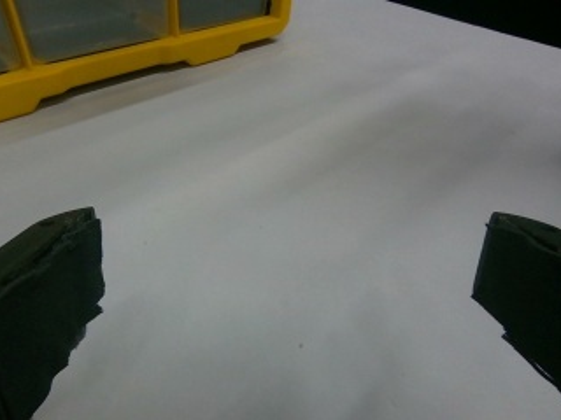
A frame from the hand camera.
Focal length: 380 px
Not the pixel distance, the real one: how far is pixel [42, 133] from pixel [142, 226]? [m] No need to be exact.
0.11 m

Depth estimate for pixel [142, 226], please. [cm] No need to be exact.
19 cm

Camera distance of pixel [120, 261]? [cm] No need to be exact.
17 cm

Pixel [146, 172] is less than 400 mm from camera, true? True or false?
true

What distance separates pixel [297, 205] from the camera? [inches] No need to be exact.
9 in

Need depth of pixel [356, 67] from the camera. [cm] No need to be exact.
38 cm

